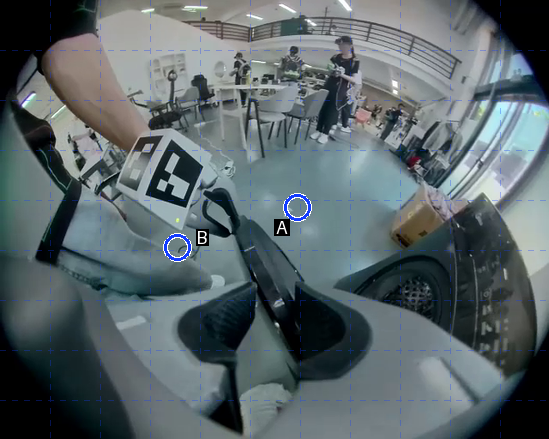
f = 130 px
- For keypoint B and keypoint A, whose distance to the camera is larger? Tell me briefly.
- Farther: keypoint A
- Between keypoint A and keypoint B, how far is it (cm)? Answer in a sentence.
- I get 98.0 cm.
